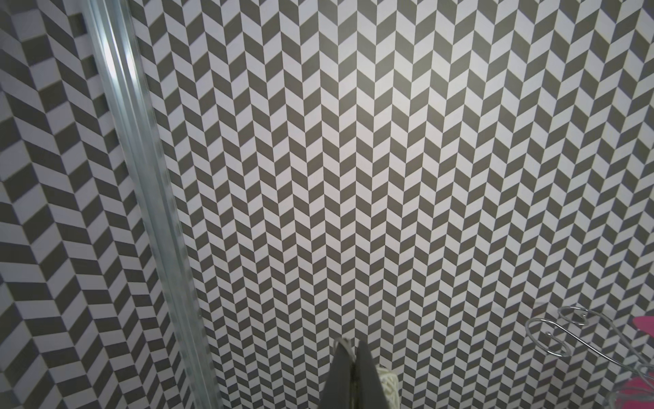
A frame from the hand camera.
distance from the surface at (153, 214) to the white ball @ (388, 386): 41.4 cm
the white ball @ (388, 386) distance to camera: 7.2 cm
camera depth of the surface at (153, 214): 35.5 cm
the surface at (256, 12) depth estimate: 32.6 cm
